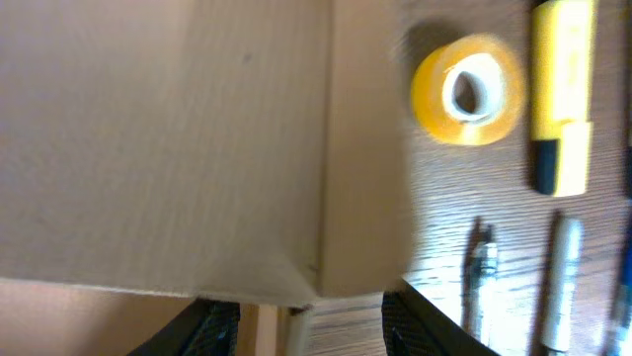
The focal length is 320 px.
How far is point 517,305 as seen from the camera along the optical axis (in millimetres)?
210

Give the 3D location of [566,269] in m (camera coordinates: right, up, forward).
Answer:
(0.157, -0.057, 0.200)

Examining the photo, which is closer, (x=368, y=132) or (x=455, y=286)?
(x=368, y=132)

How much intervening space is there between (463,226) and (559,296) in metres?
0.080

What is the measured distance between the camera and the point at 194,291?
174 millimetres

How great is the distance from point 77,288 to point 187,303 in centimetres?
5.5

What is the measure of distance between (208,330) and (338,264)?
123mm

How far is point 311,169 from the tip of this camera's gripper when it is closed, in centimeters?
9.0

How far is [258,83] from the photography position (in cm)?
16.7

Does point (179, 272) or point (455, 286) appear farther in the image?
point (455, 286)

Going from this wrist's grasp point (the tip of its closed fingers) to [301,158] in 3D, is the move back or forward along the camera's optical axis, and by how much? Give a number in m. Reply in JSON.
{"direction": "forward", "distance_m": 0.080}

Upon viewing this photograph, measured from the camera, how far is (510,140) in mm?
193

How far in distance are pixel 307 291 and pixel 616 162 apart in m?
0.217

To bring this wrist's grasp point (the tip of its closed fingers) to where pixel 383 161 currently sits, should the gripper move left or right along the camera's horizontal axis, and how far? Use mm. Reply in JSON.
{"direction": "right", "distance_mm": 38}

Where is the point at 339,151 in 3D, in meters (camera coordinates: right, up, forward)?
(0.012, 0.015, 0.177)

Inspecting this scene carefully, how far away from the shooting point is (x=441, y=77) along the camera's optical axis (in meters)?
0.162

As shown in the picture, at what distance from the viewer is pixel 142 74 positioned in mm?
158

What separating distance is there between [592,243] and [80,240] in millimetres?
310

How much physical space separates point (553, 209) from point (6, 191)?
0.308 meters

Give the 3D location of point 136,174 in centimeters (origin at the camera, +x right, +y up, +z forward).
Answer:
(-9.2, 0.2, 16.3)

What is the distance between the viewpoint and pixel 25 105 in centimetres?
15.1

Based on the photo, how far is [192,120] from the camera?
0.164m

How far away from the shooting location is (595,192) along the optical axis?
20.9 centimetres

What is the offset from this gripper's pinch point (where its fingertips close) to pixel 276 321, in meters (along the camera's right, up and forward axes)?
(-0.022, -0.046, 0.083)

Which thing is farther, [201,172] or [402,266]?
[402,266]
